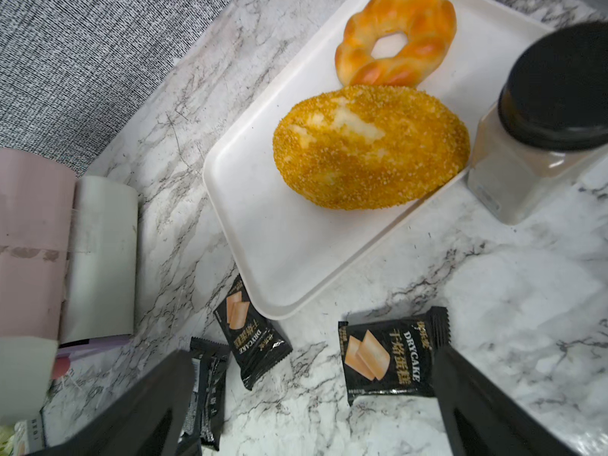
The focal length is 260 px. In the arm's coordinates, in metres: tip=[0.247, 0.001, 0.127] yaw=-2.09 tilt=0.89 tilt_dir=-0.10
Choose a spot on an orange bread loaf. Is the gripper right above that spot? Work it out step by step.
Orange bread loaf: pixel (368, 146)
Going straight down, the gripper lands at: (378, 342)
Error right in the picture ≈ 0.012 m (measured parallel to the ground, though from here the point appears left of the landing spot)
Error up in the picture ≈ 0.122 m
Picture right, in the arm's axes = (cos(yaw), sin(yaw)) = (cos(-2.09), sin(-2.09)) = (-0.496, -0.868)
Picture up, in the arm's axes = (-sin(yaw), cos(yaw)) = (0.868, -0.496)
Move = error right · picture right + error up · picture up = 0.012 · (-0.496, -0.868) + 0.122 · (0.868, -0.496) = (0.100, -0.071) m
New position = tip + move = (0.247, 0.001) + (0.100, -0.071) = (0.347, -0.070) m
Distance to move = √(0.100² + (-0.071)²) = 0.123 m
Lined up (within 0.02 m)? 0.123 ≥ 0.02, so no
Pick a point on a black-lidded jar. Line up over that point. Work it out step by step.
Black-lidded jar: pixel (550, 119)
Going straight down, the gripper lands at: (378, 342)
Error right in the picture ≈ 0.089 m
Error up in the picture ≈ 0.080 m
Picture right, in the arm's axes = (cos(yaw), sin(yaw)) = (cos(-2.09), sin(-2.09)) = (-0.496, -0.868)
Picture up, in the arm's axes = (-sin(yaw), cos(yaw)) = (0.868, -0.496)
Move = error right · picture right + error up · picture up = 0.089 · (-0.496, -0.868) + 0.080 · (0.868, -0.496) = (0.025, -0.117) m
New position = tip + move = (0.247, 0.001) + (0.025, -0.117) = (0.272, -0.116) m
Distance to move = √(0.025² + (-0.117)²) = 0.120 m
Lined up already (within 0.02 m)? 0.120 ≥ 0.02, so no
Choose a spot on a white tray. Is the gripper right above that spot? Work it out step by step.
White tray: pixel (274, 236)
Going straight down, the gripper lands at: (378, 342)
Error right in the picture ≈ -0.103 m
Error up in the picture ≈ 0.087 m
Picture right, in the arm's axes = (cos(yaw), sin(yaw)) = (cos(-2.09), sin(-2.09)) = (-0.496, -0.868)
Picture up, in the arm's axes = (-sin(yaw), cos(yaw)) = (0.868, -0.496)
Move = error right · picture right + error up · picture up = -0.103 · (-0.496, -0.868) + 0.087 · (0.868, -0.496) = (0.127, 0.046) m
New position = tip + move = (0.247, 0.001) + (0.127, 0.046) = (0.374, 0.047) m
Distance to move = √(0.127² + 0.046²) = 0.135 m
Lined up (within 0.02 m)? 0.135 ≥ 0.02, so no
